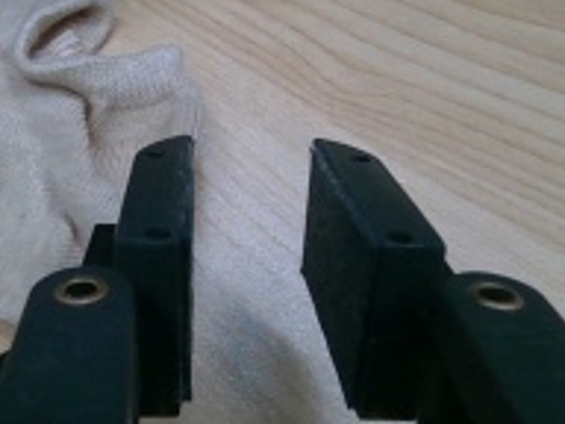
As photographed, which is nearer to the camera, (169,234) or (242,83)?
(169,234)

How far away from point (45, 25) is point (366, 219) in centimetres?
11.5

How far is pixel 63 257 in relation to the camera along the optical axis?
126mm

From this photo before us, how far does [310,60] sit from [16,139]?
7.5 centimetres

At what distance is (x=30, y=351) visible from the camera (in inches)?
2.30

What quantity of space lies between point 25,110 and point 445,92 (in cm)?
10.2

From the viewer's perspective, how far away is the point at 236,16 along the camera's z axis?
17.0 centimetres

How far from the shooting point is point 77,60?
14.9 centimetres

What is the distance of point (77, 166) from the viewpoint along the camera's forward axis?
0.454ft

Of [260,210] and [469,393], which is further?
[260,210]

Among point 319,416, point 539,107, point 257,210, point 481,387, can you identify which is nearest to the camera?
point 481,387

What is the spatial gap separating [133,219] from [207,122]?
7.7 cm

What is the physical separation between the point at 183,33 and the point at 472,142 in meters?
0.08

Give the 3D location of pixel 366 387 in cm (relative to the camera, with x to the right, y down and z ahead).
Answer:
(1.0, 2.1, 8.0)

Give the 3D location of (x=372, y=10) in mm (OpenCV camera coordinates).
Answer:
(24, -55, 175)

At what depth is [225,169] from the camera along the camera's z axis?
0.14 metres

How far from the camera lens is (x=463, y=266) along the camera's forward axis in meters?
0.13

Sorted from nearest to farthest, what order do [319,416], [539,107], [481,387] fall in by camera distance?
[481,387], [319,416], [539,107]

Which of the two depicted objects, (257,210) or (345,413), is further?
(257,210)

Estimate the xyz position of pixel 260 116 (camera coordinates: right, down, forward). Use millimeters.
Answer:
(-6, -23, 151)

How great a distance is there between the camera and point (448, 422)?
2.79 inches

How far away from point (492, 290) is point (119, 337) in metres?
0.04

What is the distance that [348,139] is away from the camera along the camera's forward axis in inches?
5.90
